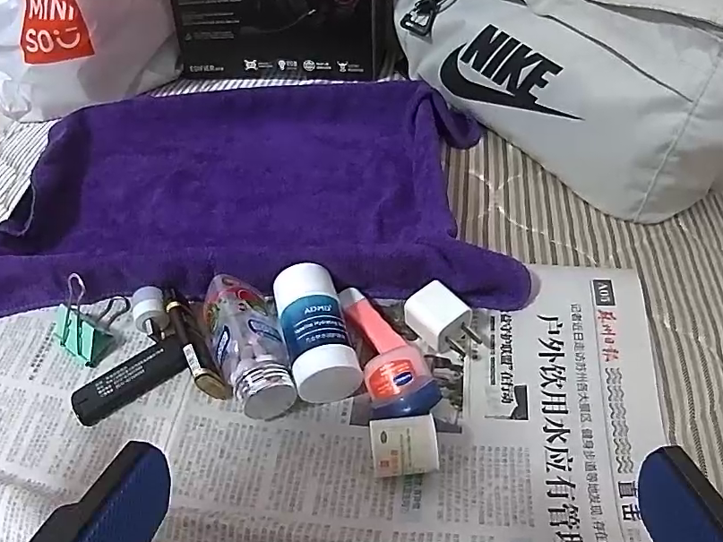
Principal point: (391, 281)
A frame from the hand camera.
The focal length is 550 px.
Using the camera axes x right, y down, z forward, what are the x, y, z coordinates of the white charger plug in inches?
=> (0.7, 0.5, 12.1)
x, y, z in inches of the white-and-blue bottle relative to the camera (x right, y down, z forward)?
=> (-1.8, 0.9, 11.2)
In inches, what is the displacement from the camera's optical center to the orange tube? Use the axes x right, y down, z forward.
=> (-0.3, 1.5, 11.1)
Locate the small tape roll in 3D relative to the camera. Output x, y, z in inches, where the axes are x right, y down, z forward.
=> (0.0, 2.8, 9.9)
